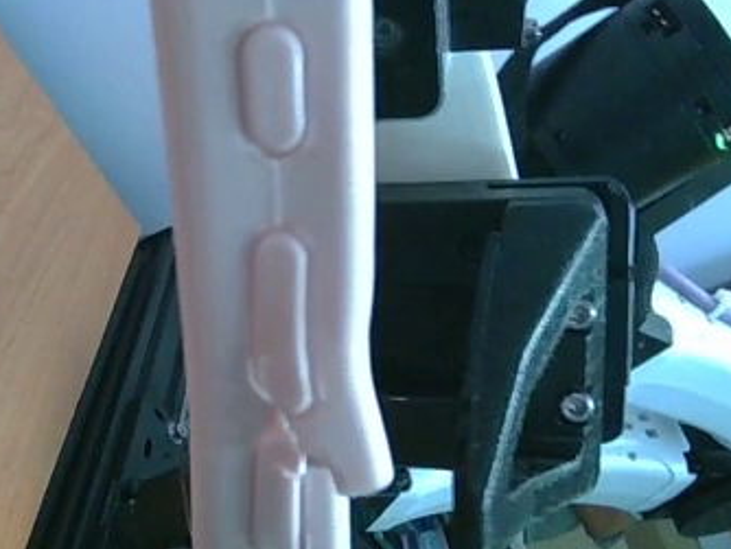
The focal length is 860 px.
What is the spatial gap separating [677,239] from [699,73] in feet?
1.728

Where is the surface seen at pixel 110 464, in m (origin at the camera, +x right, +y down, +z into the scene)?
(-0.144, 0.108, 0.468)

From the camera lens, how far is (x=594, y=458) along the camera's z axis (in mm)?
192

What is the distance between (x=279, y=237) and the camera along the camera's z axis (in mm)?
48

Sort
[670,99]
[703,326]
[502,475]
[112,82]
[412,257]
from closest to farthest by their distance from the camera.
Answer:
1. [502,475]
2. [412,257]
3. [670,99]
4. [703,326]
5. [112,82]

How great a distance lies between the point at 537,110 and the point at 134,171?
1.574 ft

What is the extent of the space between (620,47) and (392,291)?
11.1 cm

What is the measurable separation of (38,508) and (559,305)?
33.1 centimetres

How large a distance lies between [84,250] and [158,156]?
14.1 cm

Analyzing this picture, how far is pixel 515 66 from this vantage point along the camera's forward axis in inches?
10.73

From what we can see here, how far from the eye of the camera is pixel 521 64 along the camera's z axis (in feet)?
0.896

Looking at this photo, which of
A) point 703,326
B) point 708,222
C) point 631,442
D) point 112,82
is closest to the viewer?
point 703,326

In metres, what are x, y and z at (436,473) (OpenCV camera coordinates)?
(0.034, 0.097, 0.422)

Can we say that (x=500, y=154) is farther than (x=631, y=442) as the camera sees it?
No

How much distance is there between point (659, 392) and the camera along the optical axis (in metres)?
0.405

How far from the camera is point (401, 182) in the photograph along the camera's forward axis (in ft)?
0.691

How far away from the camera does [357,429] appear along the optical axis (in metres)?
0.054

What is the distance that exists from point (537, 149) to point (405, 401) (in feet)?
0.323

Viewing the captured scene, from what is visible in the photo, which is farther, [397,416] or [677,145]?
[677,145]

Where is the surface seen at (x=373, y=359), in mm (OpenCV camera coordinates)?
(1, 21, 213)

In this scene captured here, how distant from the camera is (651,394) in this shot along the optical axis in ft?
1.331

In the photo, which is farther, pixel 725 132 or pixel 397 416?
pixel 725 132

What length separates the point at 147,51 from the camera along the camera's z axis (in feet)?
2.087
